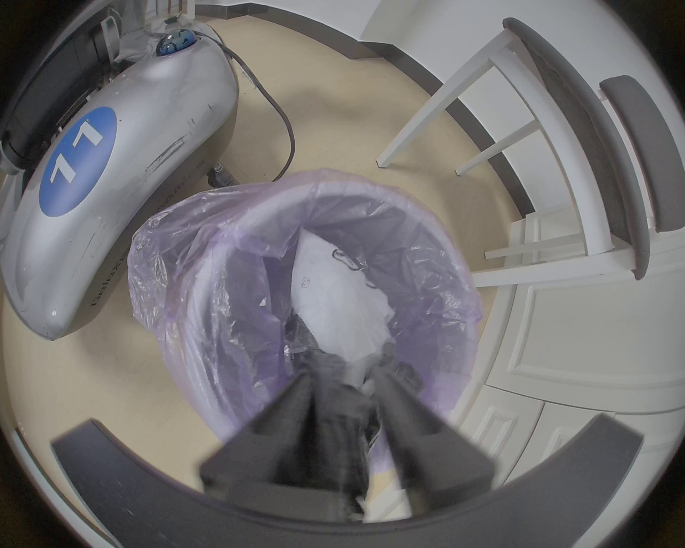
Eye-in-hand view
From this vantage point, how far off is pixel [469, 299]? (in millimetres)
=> 144 millimeters.
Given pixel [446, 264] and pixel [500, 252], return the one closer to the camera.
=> Pixel [446, 264].
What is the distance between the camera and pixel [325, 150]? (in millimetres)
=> 395 millimeters.
